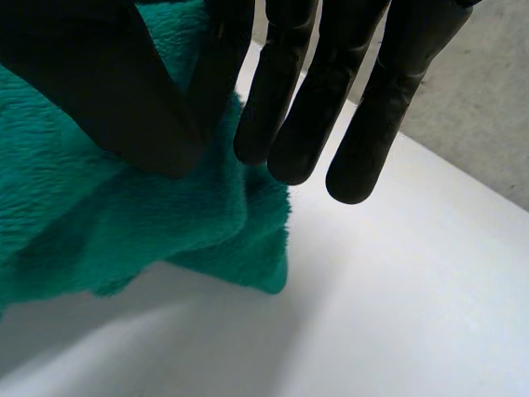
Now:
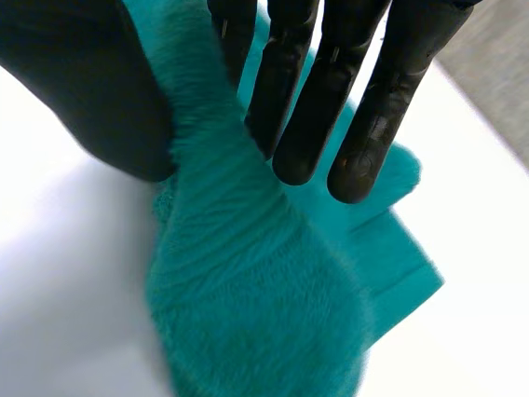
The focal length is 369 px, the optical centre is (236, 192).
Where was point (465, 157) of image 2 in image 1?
[337, 137]
